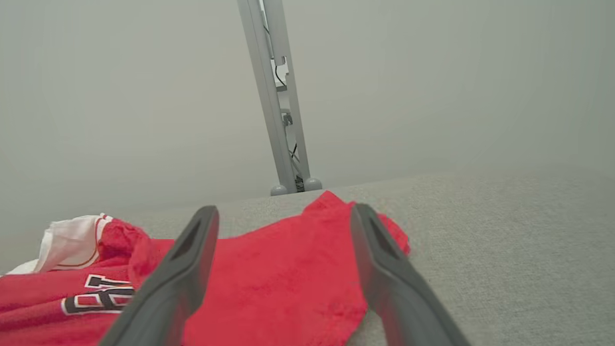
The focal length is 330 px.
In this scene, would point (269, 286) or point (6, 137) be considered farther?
point (6, 137)

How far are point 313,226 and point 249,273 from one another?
0.071 m

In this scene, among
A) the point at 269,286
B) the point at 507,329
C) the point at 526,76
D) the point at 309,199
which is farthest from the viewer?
the point at 526,76

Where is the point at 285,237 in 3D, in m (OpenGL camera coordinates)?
(-0.020, -0.057, -0.289)

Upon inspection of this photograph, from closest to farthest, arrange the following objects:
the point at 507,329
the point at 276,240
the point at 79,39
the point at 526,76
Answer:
the point at 507,329
the point at 276,240
the point at 79,39
the point at 526,76

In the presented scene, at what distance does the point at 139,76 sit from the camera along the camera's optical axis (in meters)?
0.606

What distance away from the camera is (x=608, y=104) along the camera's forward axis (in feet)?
2.156

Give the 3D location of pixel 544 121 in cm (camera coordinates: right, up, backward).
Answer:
(46.2, 10.0, -67.2)

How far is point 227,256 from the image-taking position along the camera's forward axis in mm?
278

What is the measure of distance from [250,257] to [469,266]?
0.562 feet

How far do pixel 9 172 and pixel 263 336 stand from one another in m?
0.793

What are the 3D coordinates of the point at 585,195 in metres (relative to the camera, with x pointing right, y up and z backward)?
(0.265, -0.022, -0.327)

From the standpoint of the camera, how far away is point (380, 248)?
8.7cm

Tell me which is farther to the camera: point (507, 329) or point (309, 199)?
point (309, 199)

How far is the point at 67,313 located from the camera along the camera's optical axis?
0.216 meters

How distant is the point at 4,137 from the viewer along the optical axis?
0.634m

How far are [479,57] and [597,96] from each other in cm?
24.9

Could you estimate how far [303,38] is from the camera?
605 mm

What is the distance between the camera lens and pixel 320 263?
10.16 inches

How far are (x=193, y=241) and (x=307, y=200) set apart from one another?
316 mm

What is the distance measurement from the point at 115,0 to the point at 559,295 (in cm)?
71.4

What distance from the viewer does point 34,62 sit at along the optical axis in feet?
1.905
